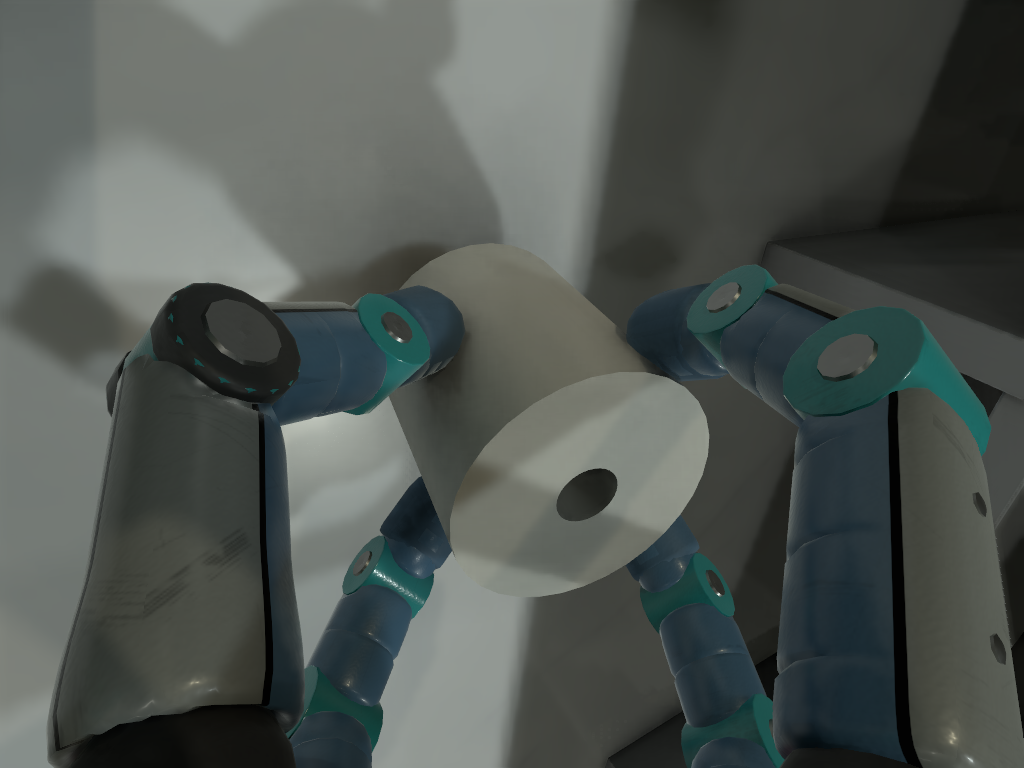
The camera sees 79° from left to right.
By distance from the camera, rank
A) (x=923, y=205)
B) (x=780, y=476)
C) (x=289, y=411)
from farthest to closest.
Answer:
(x=780, y=476), (x=923, y=205), (x=289, y=411)

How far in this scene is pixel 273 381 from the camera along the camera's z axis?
2.61 inches

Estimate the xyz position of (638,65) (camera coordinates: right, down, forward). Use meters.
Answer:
(0.034, -0.085, 0.167)

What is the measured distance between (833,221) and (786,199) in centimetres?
3.6

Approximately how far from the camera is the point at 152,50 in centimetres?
11.2

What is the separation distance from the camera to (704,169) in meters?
0.198

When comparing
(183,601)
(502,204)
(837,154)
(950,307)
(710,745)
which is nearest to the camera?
(183,601)

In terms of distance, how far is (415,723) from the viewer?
10.42 inches

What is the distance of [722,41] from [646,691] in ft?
1.166

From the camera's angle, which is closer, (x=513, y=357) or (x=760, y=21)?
(x=513, y=357)

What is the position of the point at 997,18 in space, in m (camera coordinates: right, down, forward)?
(0.188, -0.141, 0.241)

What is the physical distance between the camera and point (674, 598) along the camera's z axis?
0.123m

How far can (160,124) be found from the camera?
0.387 ft

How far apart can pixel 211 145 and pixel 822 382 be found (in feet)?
0.390

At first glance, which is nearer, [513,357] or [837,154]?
[513,357]

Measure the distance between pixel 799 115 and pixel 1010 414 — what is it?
113mm

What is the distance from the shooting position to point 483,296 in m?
0.119

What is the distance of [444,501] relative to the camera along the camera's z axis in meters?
0.101

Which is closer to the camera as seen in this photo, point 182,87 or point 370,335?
point 370,335

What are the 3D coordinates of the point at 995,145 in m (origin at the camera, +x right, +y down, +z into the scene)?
(0.223, -0.110, 0.288)

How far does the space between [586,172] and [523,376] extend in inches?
3.85

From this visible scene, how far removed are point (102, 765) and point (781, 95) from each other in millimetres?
228

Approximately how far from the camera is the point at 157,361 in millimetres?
61
